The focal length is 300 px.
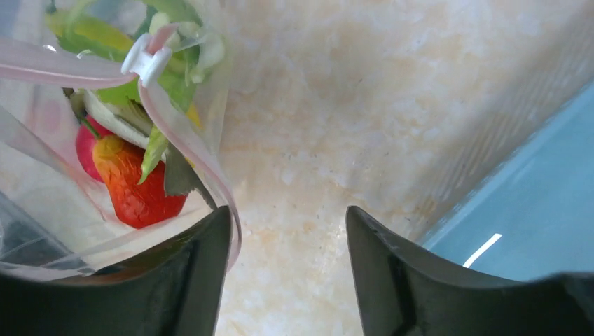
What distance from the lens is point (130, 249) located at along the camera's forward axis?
0.391 metres

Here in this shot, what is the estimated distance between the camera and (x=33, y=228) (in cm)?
46.6

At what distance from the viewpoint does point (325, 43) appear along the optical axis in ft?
0.990

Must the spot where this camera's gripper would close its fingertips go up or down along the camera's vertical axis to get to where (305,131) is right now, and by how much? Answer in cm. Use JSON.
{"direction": "up", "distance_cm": 5.9}

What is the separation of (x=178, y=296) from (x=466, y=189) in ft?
0.815

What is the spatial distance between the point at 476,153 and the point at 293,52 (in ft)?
0.654

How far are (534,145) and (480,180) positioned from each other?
0.293ft

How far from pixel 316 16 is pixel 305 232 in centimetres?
22.0

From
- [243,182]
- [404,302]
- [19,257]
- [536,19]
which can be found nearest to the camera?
[404,302]

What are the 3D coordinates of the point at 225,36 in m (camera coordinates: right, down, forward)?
(-0.082, -0.153, 0.345)

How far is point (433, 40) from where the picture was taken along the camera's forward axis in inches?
10.46

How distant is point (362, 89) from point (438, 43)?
0.248 ft

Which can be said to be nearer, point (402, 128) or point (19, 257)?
point (402, 128)

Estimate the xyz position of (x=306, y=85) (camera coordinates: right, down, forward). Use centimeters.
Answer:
(0.9, -8.6, 30.9)

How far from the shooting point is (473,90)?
25.4cm

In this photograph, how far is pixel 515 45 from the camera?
0.243 metres

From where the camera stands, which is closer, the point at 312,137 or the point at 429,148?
the point at 429,148

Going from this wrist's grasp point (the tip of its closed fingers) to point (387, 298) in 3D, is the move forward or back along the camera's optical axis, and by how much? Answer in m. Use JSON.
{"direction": "back", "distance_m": 0.065}

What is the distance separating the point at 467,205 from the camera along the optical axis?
0.181 m

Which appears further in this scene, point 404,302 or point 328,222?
point 328,222

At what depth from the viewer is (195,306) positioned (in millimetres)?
95

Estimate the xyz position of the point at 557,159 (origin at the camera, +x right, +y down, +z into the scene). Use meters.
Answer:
(0.201, -0.008, 0.232)

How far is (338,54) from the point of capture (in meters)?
0.297

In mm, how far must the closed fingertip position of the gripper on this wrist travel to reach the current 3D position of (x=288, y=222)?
171

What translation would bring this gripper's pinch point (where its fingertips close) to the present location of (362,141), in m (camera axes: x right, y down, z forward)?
(0.066, -0.048, 0.140)

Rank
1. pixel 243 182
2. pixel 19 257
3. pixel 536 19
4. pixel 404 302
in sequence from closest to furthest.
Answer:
pixel 404 302
pixel 536 19
pixel 243 182
pixel 19 257

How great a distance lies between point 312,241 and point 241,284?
100mm
